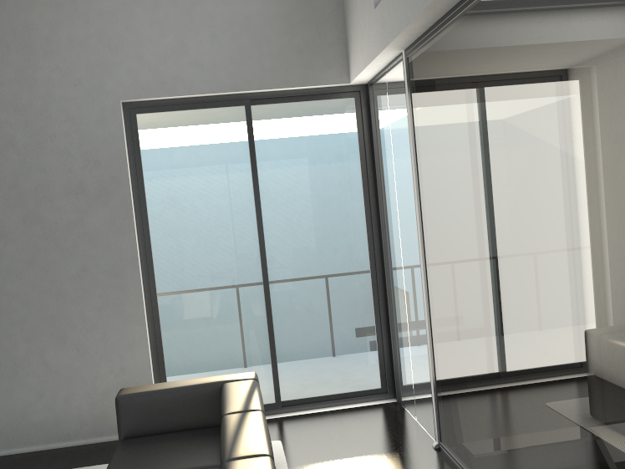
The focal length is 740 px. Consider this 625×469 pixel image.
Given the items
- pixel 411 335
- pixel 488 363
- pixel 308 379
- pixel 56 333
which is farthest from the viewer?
pixel 308 379

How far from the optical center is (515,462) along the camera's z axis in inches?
142

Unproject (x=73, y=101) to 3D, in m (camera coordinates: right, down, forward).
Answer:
(-1.87, -1.04, 5.89)

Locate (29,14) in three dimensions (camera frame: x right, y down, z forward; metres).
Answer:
(-2.18, -1.70, 5.83)

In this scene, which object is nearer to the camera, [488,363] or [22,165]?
[488,363]

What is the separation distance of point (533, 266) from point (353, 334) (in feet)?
10.9

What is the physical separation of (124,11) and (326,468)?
3802 mm

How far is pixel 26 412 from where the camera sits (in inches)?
233

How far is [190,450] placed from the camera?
4.31 m

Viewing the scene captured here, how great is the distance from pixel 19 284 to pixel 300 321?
2.27m

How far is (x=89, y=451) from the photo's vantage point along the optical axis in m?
5.75

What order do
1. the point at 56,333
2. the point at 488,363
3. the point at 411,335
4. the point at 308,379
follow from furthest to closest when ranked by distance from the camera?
the point at 308,379 → the point at 56,333 → the point at 411,335 → the point at 488,363

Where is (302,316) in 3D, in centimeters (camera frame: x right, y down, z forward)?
(-8, 70, 629)

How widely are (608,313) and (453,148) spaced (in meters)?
1.74

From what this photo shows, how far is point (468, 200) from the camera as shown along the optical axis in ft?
12.9

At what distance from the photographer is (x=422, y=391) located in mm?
5401

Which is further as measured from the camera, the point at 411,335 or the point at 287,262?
the point at 287,262

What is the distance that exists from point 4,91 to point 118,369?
7.69 feet

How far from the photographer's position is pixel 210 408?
4.77 m

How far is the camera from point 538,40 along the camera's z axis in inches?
115

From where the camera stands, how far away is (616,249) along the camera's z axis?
247cm

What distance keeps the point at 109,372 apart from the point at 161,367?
413 millimetres
